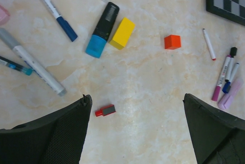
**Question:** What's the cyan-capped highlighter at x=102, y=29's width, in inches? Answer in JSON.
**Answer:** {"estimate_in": 1.1}

